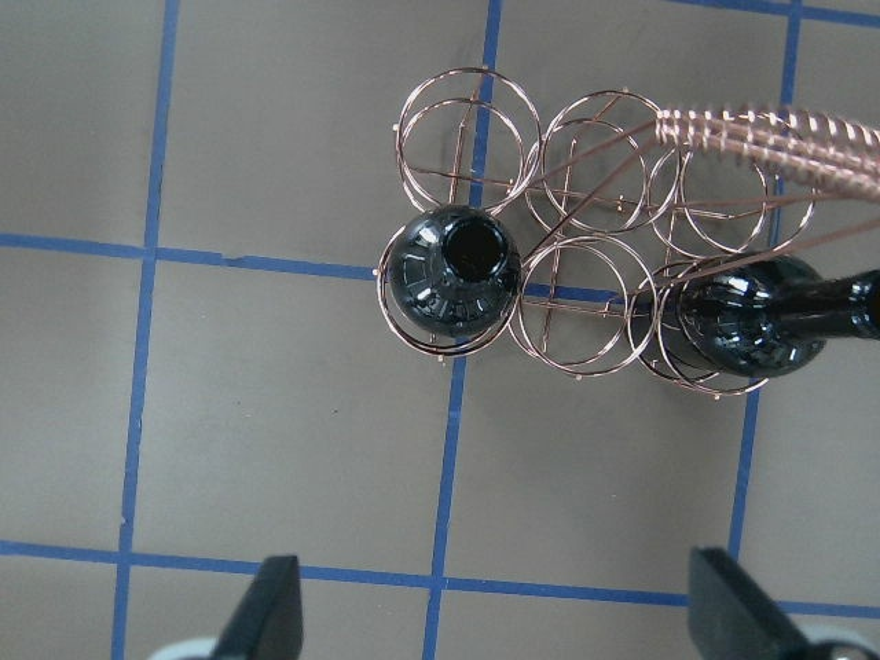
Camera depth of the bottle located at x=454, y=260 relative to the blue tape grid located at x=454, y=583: closer.
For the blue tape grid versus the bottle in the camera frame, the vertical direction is down.
